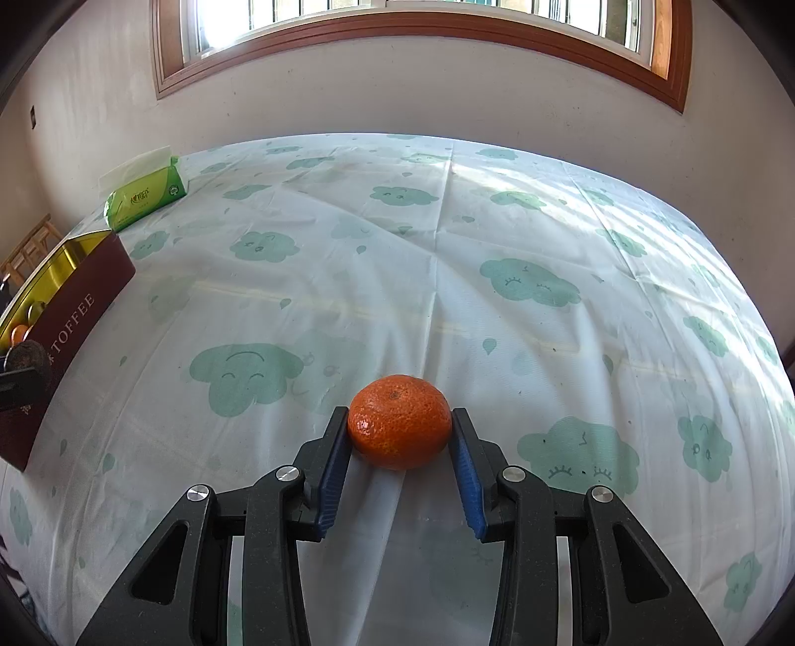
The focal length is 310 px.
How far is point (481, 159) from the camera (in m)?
0.364
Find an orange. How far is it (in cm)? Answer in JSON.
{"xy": [398, 418], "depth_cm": 10.0}
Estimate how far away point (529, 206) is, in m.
0.268
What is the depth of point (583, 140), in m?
0.509
